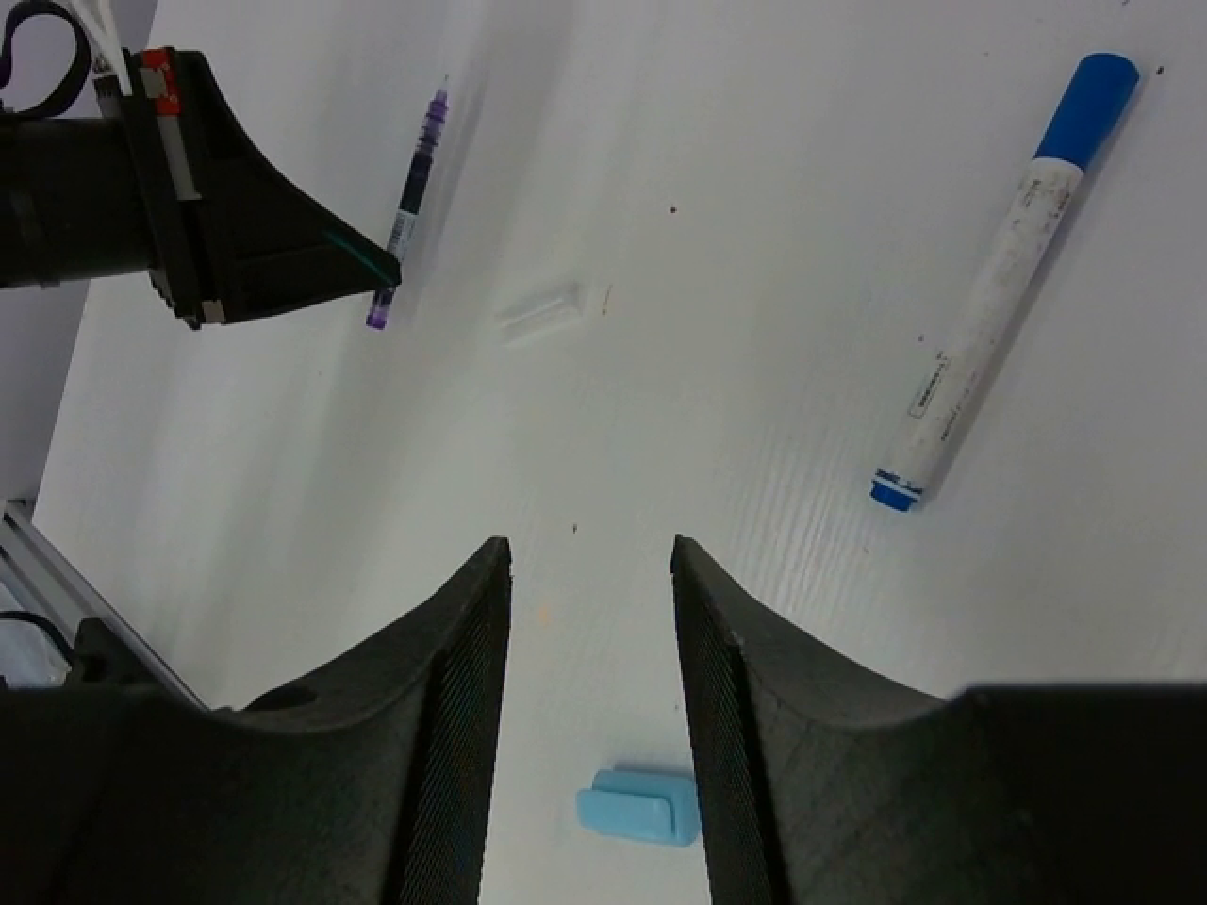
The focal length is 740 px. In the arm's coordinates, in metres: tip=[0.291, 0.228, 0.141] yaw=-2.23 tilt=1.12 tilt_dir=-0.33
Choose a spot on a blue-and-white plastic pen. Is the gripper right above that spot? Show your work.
Blue-and-white plastic pen: pixel (1100, 89)
Going straight down, the gripper lands at: (803, 562)
Gap right in the image ≈ 0.099 m
Gap up in the image ≈ 0.134 m
Image right, in the arm's axes = (cos(yaw), sin(yaw)) = (cos(-2.23), sin(-2.23)) = (-0.612, -0.790)
Image up, in the arm's axes = (-sin(yaw), cos(yaw)) = (0.790, -0.612)
Move = gap right × image right + gap up × image up = 0.099 × (-0.612, -0.790) + 0.134 × (0.790, -0.612) = (0.045, -0.160) m
New position = tip + move = (0.291, 0.228) + (0.045, -0.160) = (0.336, 0.068) m
Length of the move = √(0.045² + (-0.160)²) = 0.166 m
Lined up (within 0.02 m)? 0.166 ≥ 0.02, so no
